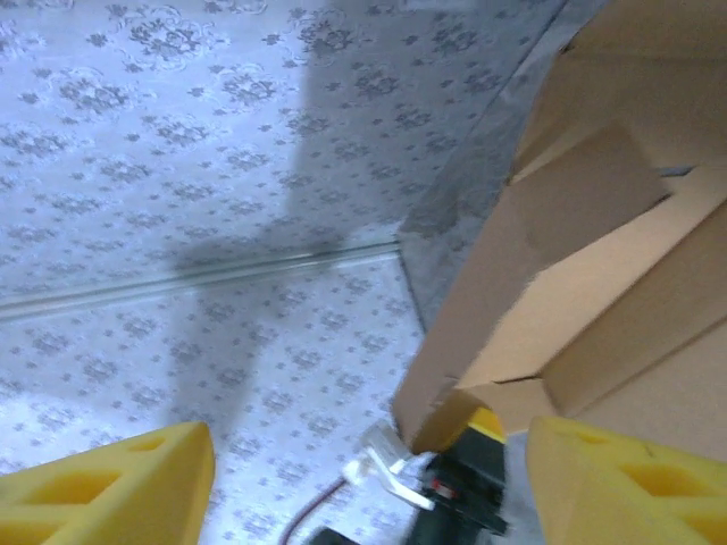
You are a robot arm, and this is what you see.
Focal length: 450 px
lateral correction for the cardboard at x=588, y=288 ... Right.
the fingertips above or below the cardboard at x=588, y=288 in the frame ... Below.
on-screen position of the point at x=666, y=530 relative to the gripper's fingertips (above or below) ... Below.
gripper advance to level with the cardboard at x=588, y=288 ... 208 mm.
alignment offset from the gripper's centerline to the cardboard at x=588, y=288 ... 158 mm right, then 72 mm down.
